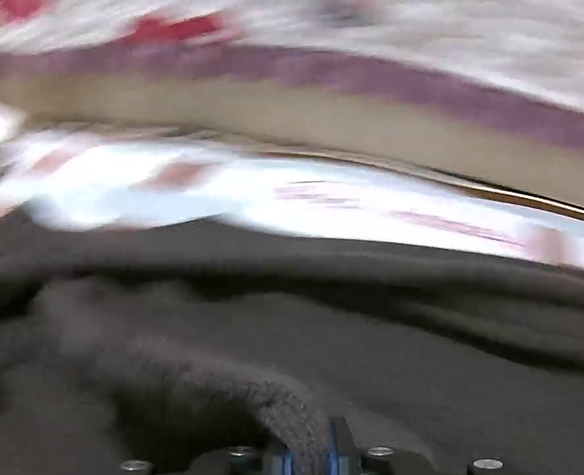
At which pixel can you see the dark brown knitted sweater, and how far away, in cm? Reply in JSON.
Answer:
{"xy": [382, 338], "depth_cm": 36.4}

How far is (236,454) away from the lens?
0.094m

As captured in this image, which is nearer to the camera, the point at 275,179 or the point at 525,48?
the point at 525,48

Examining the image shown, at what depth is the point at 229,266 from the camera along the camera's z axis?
1.291 ft

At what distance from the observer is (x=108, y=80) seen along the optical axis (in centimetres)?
65.4

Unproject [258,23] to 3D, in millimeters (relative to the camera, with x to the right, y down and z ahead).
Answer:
(-40, -253, 539)

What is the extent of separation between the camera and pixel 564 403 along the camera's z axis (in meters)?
0.314

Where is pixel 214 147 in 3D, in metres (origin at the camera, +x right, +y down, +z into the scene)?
(-0.102, -0.120, 0.639)

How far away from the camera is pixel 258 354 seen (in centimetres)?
34.9

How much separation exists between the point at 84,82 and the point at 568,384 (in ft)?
2.352

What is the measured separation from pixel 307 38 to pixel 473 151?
0.231m

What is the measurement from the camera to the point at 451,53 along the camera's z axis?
48.6 centimetres

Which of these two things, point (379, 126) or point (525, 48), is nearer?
point (525, 48)

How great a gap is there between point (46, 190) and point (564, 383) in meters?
0.606

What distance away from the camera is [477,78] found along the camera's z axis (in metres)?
0.491

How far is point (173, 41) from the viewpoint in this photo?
0.577 metres

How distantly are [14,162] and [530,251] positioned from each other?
0.695 m

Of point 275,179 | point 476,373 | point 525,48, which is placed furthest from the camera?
point 275,179
